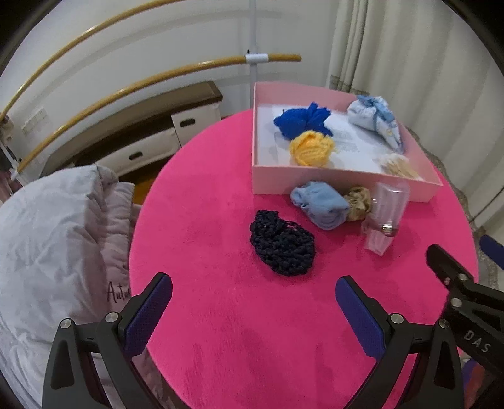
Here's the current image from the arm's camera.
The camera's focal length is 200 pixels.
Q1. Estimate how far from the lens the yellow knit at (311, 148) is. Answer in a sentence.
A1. Measured from the camera, the yellow knit at (311, 148) is 27.2 cm away.

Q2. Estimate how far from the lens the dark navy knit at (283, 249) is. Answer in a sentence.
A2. Measured from the camera, the dark navy knit at (283, 249) is 24.2 cm away.

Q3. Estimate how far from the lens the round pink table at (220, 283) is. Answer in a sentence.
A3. Measured from the camera, the round pink table at (220, 283) is 23.6 cm away.

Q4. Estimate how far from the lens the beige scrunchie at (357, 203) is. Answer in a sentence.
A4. Measured from the camera, the beige scrunchie at (357, 203) is 25.3 cm away.

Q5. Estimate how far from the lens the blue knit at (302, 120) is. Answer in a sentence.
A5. Measured from the camera, the blue knit at (302, 120) is 31.7 cm away.

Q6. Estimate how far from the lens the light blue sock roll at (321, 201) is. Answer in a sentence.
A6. Measured from the camera, the light blue sock roll at (321, 201) is 24.3 cm away.

